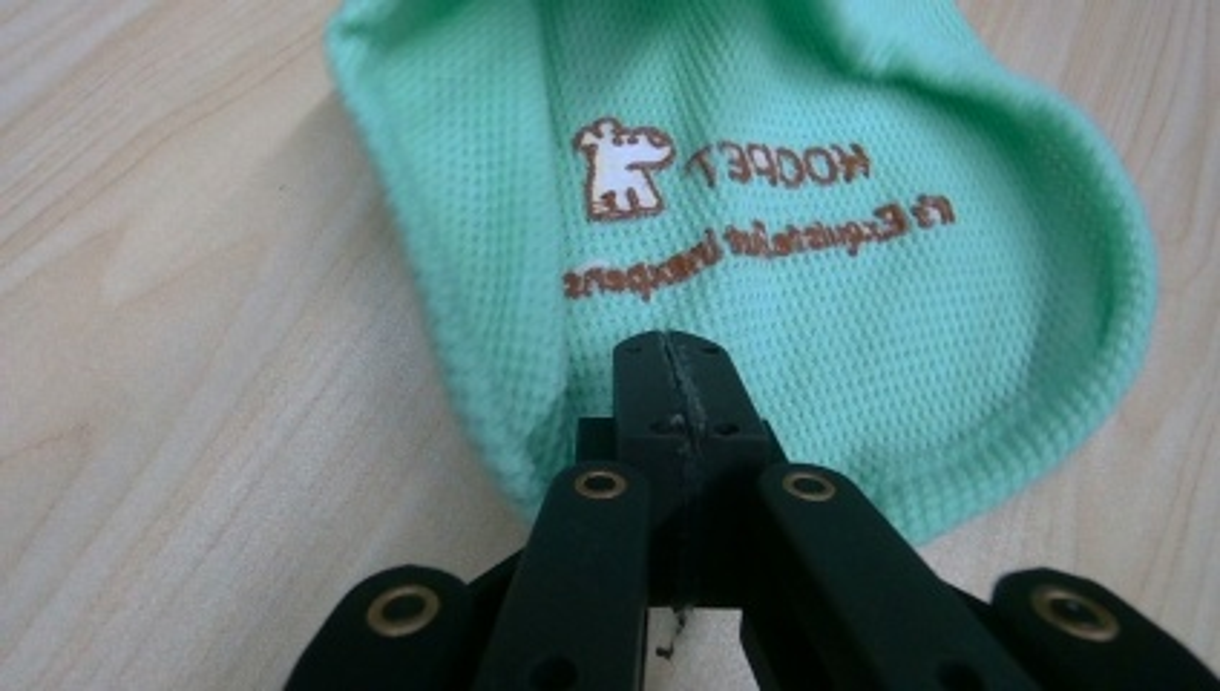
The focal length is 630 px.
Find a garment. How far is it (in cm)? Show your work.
Pixel: (807, 217)
Edges: (415, 272), (1155, 272)
Apparent size = 1155 - 415 = 740 px
True size ≈ 13.5 cm
Depth = focal length · true size / apparent size = 630 · 13.5 / 740 = 11.5 cm
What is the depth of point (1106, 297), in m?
0.12
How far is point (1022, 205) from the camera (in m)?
0.13
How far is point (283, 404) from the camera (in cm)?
10.7
